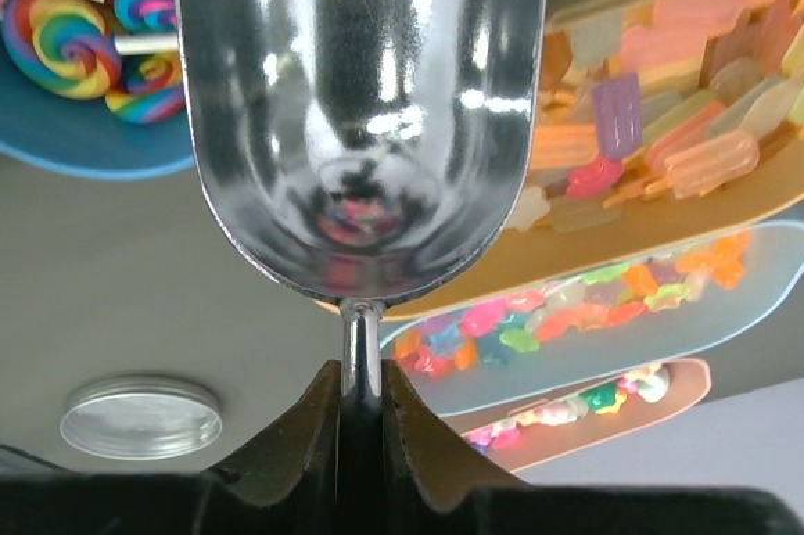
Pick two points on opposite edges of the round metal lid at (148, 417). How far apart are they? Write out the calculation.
Real size: about 8.6 cm
Edges: (63, 417), (221, 417)
Size in the image = 221 - 63 = 158 px
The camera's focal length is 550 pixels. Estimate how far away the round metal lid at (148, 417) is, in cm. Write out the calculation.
Distance from the camera = focal length * real size / size in the image = 550 * 8.6 / 158 = 29.9 cm
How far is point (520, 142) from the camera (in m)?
0.10
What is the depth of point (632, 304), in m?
0.27
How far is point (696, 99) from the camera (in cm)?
18.0
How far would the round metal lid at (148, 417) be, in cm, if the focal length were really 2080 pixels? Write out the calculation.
Distance from the camera = focal length * real size / size in the image = 2080 * 8.6 / 158 = 113.2 cm
